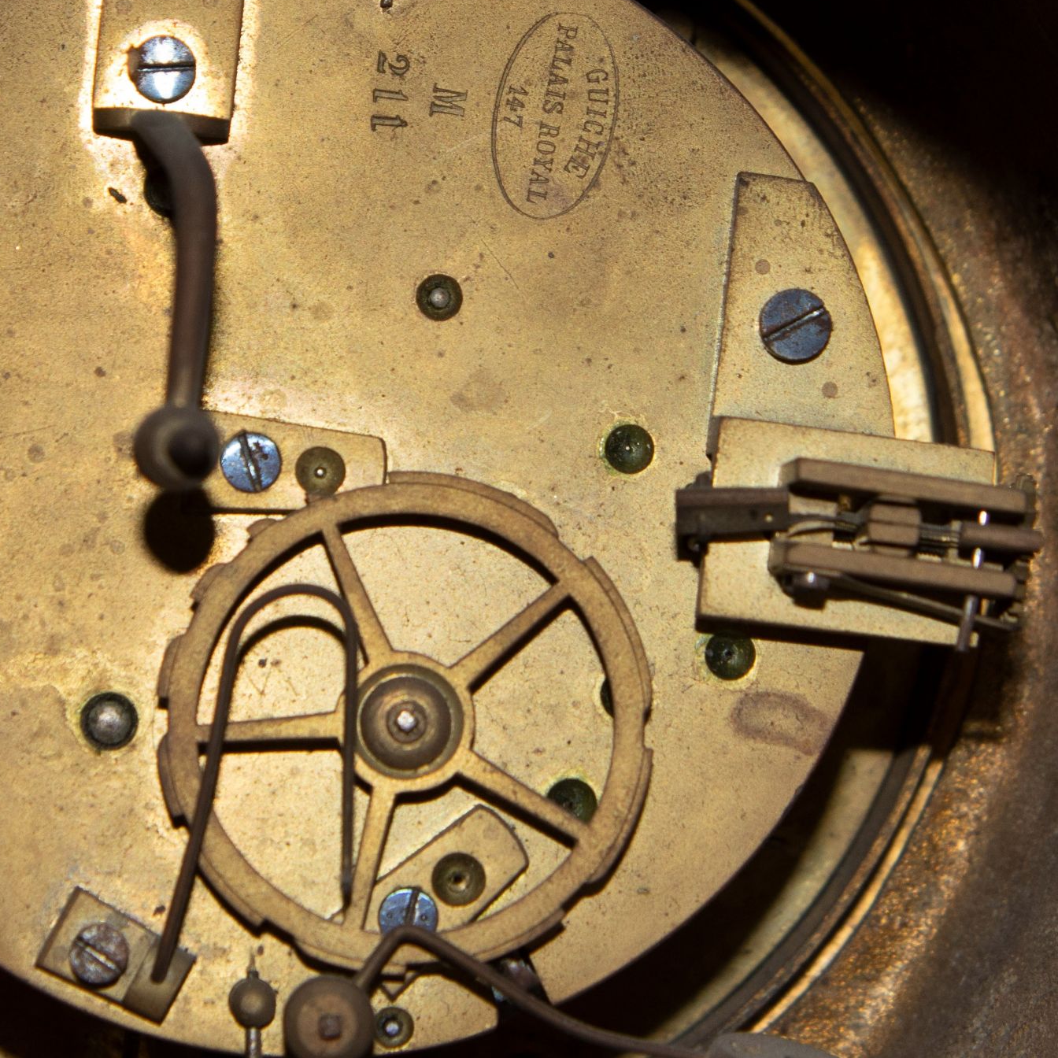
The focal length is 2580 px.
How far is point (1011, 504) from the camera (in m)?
0.180
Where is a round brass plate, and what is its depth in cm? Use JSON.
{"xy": [322, 332], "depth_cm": 18.9}
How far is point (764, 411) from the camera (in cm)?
18.8
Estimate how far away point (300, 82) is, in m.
0.190
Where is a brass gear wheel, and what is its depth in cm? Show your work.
Position in the image: (414, 715)
Opposite edges: (164, 778), (641, 656)
Apparent size = √((641 - 164)² + (778 - 656)²) = 492 px
True size ≈ 3.4 cm
Distance from the camera = focal length × true size / apparent size = 2580 × 3.4 / 492 = 17.8 cm
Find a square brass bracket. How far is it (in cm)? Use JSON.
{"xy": [136, 968], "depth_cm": 18.1}
